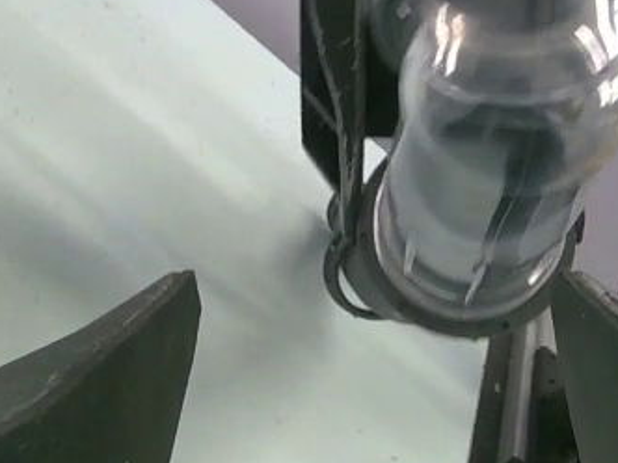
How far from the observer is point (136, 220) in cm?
49.4

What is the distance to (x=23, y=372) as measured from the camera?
96 millimetres

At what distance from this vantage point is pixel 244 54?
0.76m

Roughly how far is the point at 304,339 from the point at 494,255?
1.122ft

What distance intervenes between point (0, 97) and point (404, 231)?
0.38 m

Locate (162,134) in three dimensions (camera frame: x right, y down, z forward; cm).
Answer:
(-11.2, -7.6, 57.5)

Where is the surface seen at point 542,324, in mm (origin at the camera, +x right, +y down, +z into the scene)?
(242, 96, 740)

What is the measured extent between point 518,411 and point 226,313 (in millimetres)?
273

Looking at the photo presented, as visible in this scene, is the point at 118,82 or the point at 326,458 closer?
the point at 326,458

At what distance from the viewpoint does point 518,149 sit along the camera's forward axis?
13.7 centimetres

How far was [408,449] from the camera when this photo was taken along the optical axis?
1.655 ft

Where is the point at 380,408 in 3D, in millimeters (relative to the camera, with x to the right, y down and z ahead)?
(51, 123, 515)

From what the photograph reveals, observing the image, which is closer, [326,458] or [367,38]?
[367,38]

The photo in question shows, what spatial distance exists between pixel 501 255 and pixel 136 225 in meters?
0.35

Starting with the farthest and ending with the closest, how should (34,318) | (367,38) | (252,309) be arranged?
(252,309), (34,318), (367,38)

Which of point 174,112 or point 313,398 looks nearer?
point 313,398

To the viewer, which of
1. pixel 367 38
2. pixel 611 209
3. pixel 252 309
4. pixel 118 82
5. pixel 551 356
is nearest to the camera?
pixel 367 38

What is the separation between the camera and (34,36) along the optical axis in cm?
56.1

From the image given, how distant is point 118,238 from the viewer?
0.47m

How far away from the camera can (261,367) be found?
1.552 ft

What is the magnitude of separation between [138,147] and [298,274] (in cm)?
15.1

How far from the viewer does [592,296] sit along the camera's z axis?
118 millimetres
